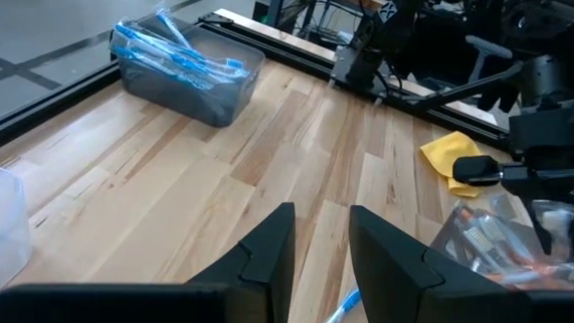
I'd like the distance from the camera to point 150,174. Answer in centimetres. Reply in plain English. Point 150,174 lies at roughly 39.8 cm from the camera.
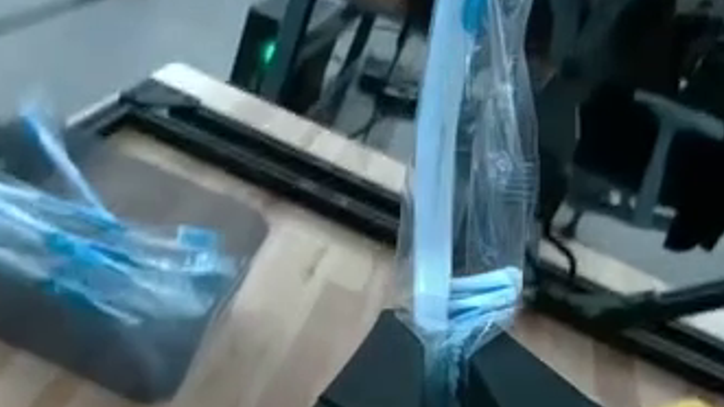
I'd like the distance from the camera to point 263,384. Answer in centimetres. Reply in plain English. Point 263,384 lies at roughly 48.9 cm from the camera.
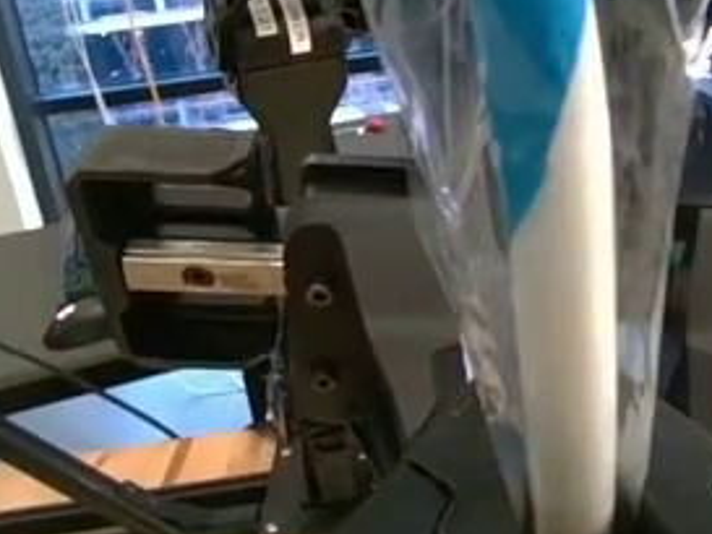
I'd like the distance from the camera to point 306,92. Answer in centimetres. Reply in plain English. Point 306,92 lies at roughly 53.5 cm from the camera.
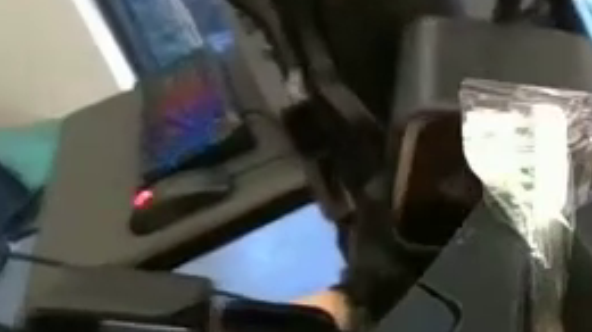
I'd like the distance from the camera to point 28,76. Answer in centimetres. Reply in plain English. Point 28,76 lies at roughly 378.2 cm from the camera.
